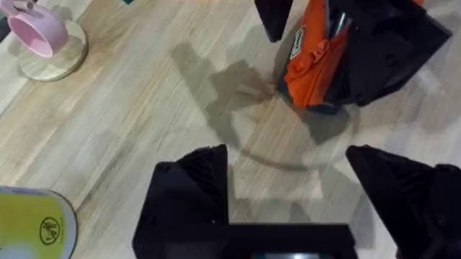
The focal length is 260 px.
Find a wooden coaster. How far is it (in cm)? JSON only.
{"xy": [44, 69], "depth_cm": 36.6}
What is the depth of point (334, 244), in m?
0.075
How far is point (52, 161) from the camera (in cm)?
33.3
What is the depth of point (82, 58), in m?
0.371
